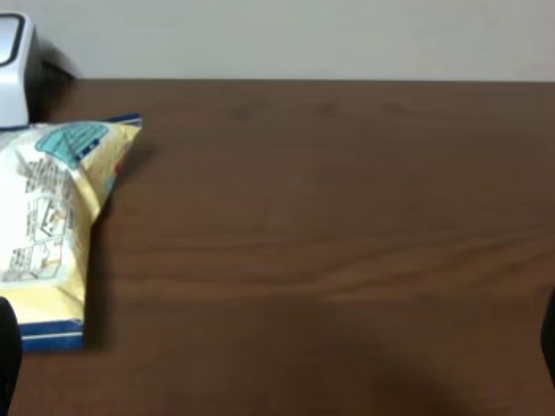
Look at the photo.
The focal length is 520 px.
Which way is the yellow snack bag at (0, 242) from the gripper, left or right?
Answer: left
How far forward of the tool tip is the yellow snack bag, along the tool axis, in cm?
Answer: 18.3
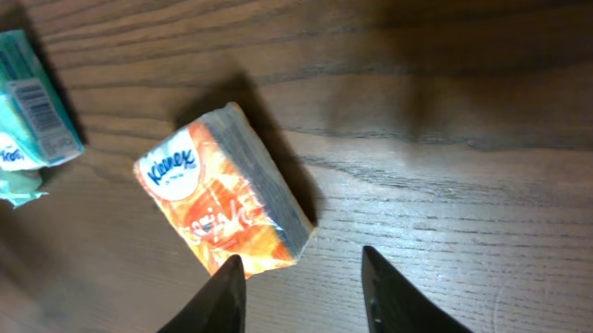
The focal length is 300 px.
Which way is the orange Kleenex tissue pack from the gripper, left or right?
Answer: left
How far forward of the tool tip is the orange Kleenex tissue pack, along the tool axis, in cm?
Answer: 3.6
